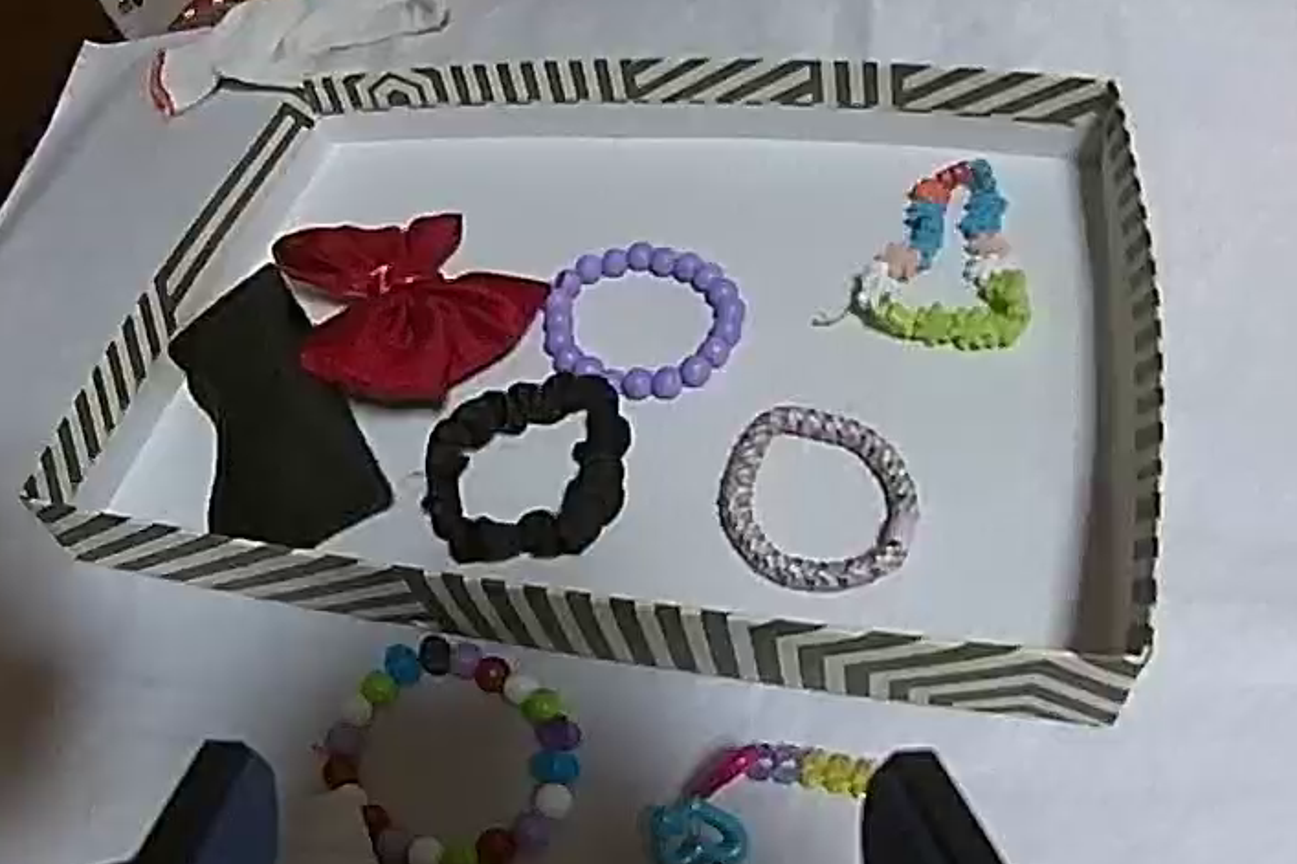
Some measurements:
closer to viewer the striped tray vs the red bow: the striped tray
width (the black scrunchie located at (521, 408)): 6 centimeters
